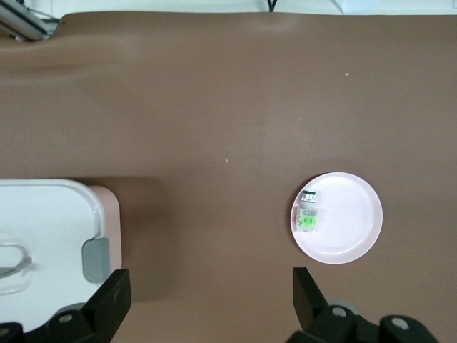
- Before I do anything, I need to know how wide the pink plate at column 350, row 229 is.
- 18.8 cm
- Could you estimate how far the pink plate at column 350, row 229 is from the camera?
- 56.5 cm
